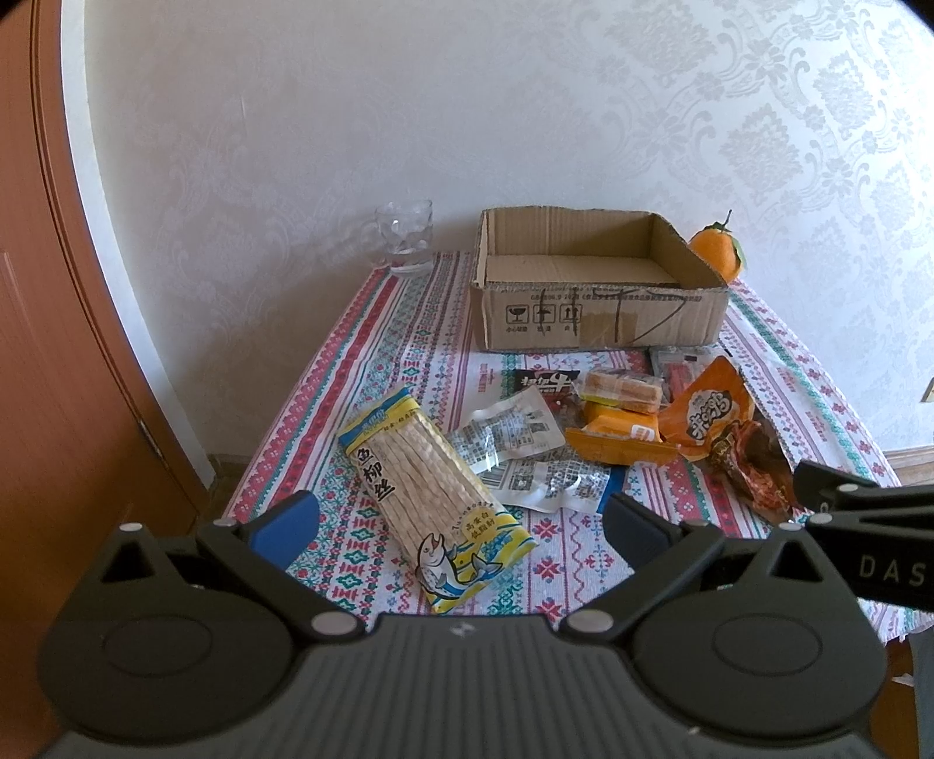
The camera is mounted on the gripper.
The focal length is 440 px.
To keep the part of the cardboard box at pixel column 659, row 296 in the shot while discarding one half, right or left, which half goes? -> left
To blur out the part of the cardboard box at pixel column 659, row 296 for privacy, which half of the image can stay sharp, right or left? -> left
